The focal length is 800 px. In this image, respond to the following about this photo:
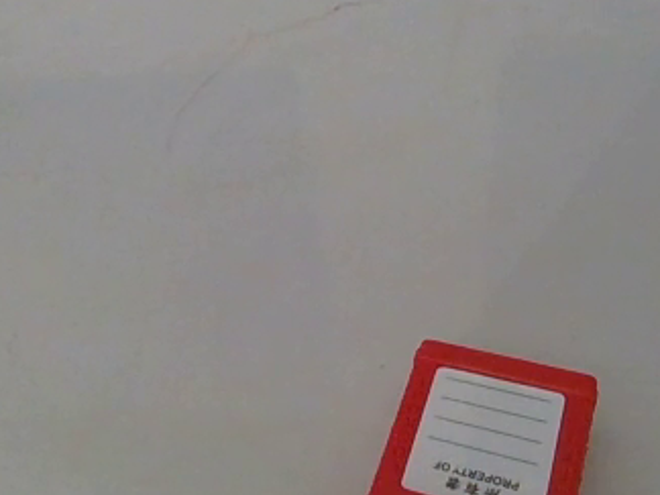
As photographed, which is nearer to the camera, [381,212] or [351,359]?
[351,359]

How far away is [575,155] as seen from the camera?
0.244 metres

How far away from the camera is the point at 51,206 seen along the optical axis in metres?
0.251

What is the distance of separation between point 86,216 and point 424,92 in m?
0.118

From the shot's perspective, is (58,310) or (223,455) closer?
(223,455)

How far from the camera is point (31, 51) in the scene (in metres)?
0.315

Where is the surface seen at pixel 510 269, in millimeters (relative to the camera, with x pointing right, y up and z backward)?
(48, -6, -216)

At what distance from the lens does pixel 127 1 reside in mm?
334

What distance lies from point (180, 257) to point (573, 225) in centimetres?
11.1

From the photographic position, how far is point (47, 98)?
292 mm

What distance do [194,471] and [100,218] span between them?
0.096m

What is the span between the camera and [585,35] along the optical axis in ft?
0.935

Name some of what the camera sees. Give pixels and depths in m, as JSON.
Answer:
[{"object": "red padlock", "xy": [479, 467], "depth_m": 0.158}]

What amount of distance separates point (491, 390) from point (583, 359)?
0.122 feet

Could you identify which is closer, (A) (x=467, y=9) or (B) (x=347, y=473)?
(B) (x=347, y=473)

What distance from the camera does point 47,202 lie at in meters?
0.253

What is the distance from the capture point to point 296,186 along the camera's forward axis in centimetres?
24.7

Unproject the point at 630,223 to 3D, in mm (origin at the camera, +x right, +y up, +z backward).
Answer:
(82, 6, -224)
